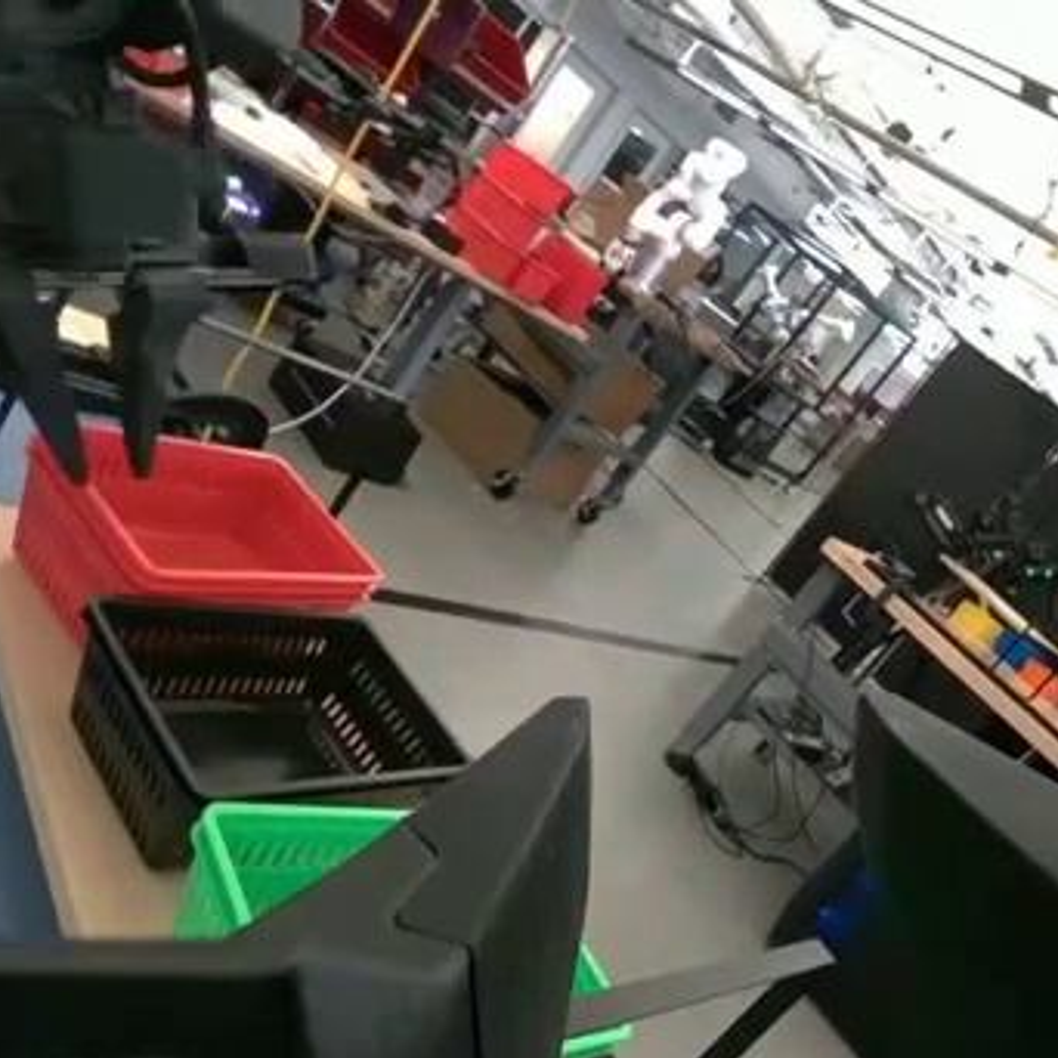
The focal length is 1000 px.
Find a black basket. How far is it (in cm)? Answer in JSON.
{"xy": [242, 700], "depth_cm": 48.1}
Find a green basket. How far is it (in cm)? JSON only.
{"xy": [270, 849], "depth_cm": 34.3}
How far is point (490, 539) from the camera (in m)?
3.313
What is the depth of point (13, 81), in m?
0.348
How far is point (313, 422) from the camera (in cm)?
302.3
